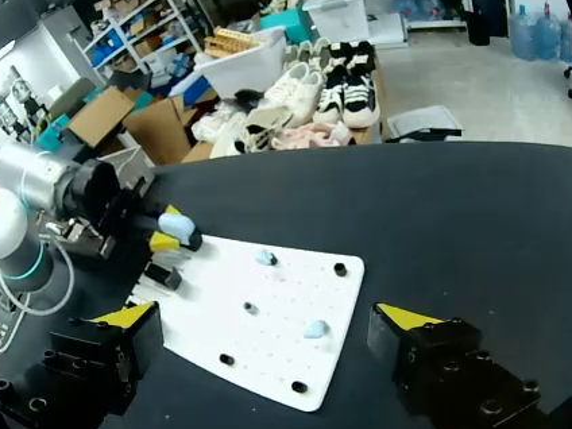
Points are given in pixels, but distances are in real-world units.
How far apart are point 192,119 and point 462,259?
189.0 cm

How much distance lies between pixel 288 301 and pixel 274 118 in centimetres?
71.6

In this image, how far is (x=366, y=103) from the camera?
0.788 m

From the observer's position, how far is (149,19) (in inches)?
107.38

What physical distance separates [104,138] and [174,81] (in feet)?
7.633

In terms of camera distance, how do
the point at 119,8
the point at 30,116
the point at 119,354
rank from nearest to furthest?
the point at 119,354, the point at 30,116, the point at 119,8

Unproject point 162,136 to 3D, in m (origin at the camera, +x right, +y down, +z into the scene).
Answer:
(-0.743, -0.468, 1.561)

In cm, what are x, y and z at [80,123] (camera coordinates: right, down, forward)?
(-104.4, -45.9, 112.1)

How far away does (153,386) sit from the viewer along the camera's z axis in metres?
0.266

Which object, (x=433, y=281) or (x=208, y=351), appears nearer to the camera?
(x=433, y=281)

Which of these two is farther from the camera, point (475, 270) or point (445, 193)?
point (445, 193)

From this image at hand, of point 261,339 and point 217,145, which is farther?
point 217,145

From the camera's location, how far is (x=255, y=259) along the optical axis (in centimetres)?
32.9

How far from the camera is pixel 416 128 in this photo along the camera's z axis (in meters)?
1.407

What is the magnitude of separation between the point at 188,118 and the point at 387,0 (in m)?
2.392

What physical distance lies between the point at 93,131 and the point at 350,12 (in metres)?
1.382

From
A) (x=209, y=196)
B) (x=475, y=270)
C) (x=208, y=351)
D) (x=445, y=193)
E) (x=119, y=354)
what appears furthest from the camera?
(x=209, y=196)

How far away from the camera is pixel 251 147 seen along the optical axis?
2.796 feet

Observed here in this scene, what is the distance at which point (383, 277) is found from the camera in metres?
0.268

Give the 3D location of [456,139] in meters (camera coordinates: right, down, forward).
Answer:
(0.760, -0.319, 1.066)

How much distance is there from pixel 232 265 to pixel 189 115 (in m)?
1.783

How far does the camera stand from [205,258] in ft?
1.173

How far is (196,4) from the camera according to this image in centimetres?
255.1
